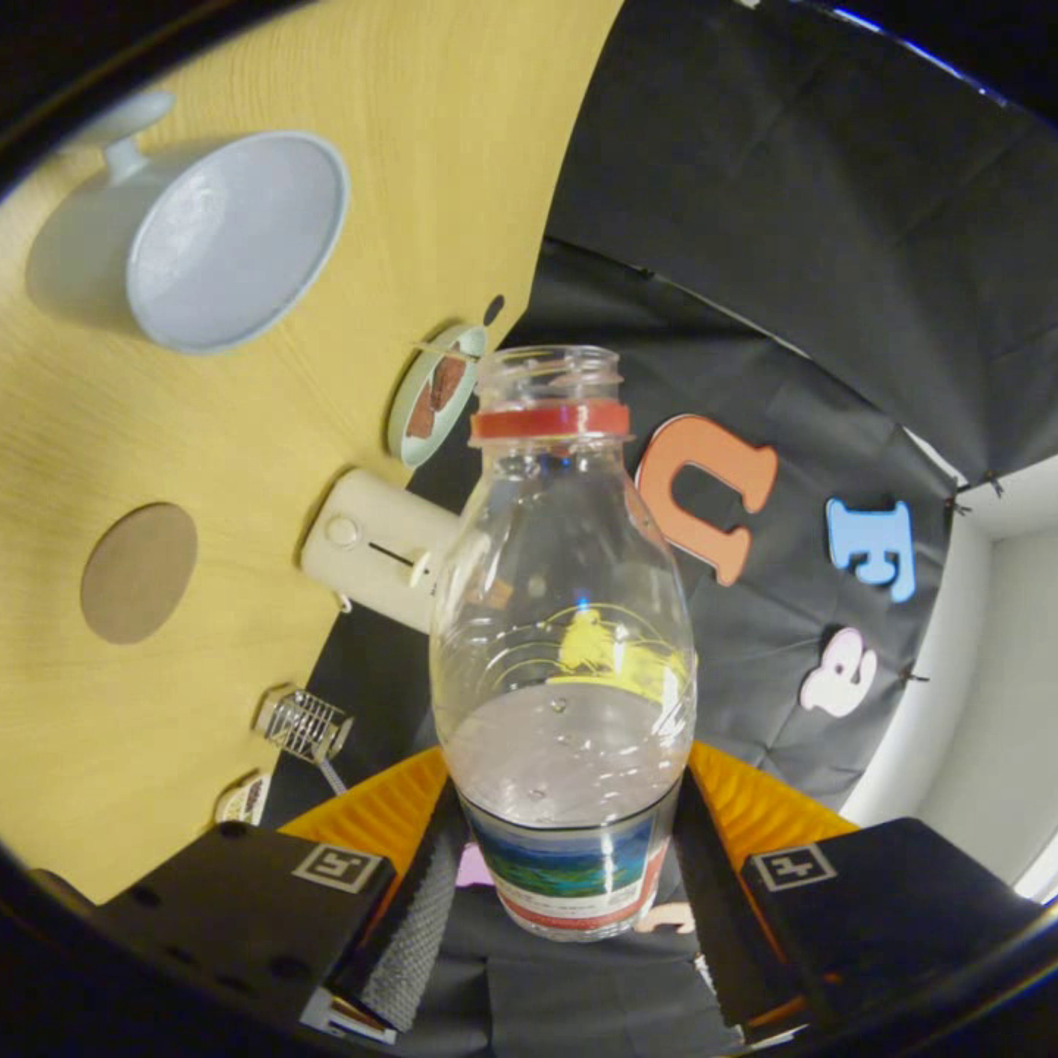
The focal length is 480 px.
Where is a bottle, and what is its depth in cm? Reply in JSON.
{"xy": [563, 632], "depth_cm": 8.8}
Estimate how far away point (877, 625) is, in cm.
112.2
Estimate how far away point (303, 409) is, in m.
0.339
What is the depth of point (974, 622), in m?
1.895
